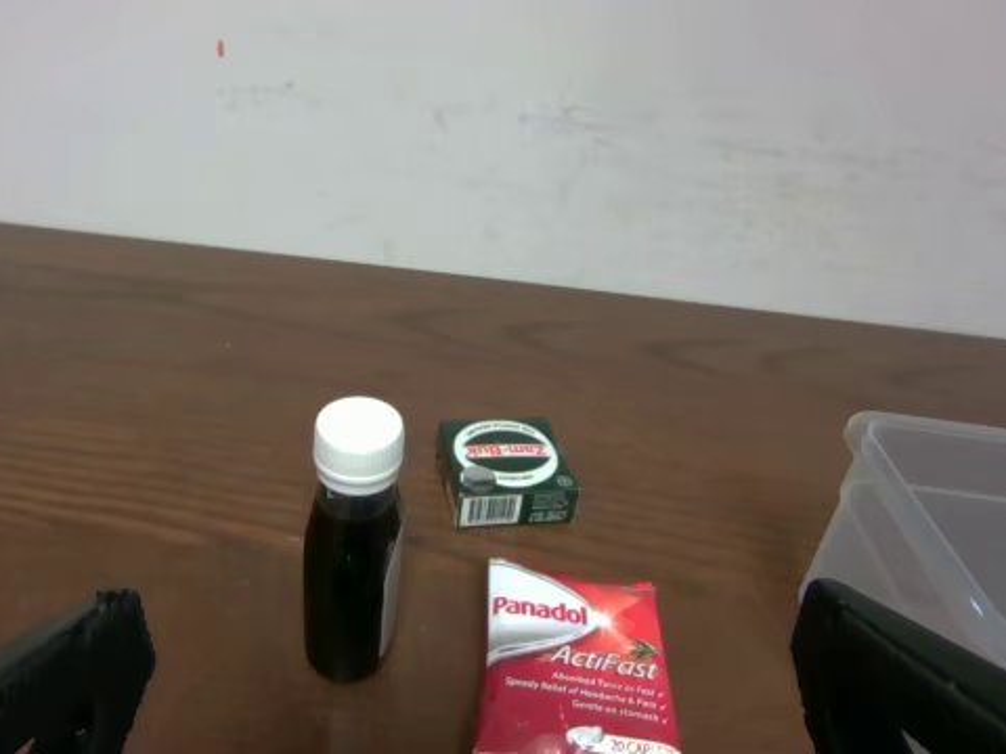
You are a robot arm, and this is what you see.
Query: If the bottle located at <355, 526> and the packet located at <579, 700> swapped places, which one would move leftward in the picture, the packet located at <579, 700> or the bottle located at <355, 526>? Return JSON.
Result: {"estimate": "the packet"}
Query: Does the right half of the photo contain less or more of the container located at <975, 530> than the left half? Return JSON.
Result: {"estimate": "more"}
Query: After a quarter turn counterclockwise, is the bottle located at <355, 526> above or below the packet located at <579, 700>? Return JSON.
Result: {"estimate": "below"}
